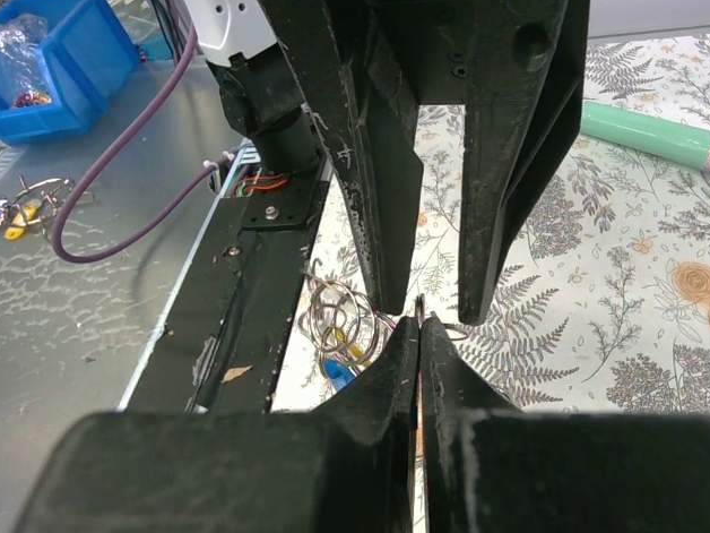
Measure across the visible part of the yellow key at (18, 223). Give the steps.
True size ~ 5.7 cm
Edges: (9, 239), (35, 199)
Size in pixels = sqrt((35 - 9)**2 + (239 - 199)**2) = 48 px
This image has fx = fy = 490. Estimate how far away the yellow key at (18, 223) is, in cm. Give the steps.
Depth = focal length * true size / size in pixels = 490 * 5.7 / 48 = 58.2 cm
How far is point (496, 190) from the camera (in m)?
0.124
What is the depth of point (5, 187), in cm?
62.1
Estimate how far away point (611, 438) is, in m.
0.032
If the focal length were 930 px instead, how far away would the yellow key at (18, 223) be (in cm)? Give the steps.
Depth = focal length * true size / size in pixels = 930 * 5.7 / 48 = 110.4 cm
